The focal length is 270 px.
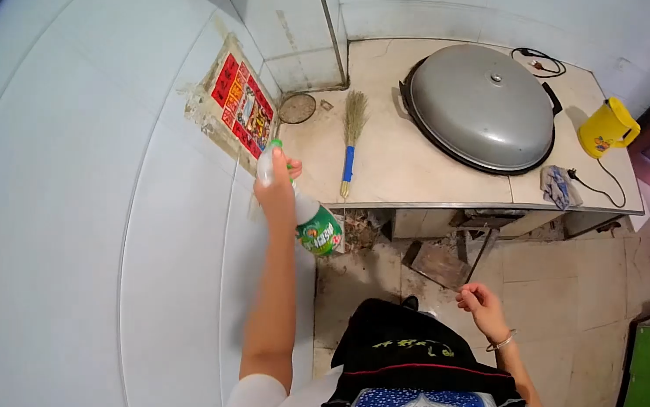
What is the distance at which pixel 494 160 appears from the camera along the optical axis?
68.4 centimetres

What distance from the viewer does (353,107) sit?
900mm

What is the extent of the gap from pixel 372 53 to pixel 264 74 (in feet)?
1.628

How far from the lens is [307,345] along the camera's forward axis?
53.02 inches

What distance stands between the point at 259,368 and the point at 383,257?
117.6cm

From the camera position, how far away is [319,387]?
0.275m

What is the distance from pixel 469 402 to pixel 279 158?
1.295ft

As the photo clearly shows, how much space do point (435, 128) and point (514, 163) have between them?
0.278 m

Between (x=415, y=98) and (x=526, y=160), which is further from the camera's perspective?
(x=415, y=98)

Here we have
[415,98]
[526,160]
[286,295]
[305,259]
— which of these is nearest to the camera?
[286,295]

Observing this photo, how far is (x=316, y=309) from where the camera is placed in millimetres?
1393

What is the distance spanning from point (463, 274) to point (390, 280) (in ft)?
1.260

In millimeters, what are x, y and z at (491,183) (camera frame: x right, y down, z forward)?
(506, -75, 711)

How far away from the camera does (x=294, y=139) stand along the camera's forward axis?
3.099 feet

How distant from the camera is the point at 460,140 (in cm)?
71.4

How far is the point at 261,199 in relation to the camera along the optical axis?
39.8 cm

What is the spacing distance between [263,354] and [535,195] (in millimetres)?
881

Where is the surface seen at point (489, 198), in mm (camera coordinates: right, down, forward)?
(501, -27, 714)

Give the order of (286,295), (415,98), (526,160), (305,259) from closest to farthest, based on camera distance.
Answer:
(286,295) < (526,160) < (415,98) < (305,259)

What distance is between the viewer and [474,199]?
2.372 feet

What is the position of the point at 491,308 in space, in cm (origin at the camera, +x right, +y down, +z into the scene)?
(28.3, 17.3, 36.7)

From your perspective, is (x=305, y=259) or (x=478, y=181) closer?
(x=478, y=181)

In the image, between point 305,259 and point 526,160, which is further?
point 305,259
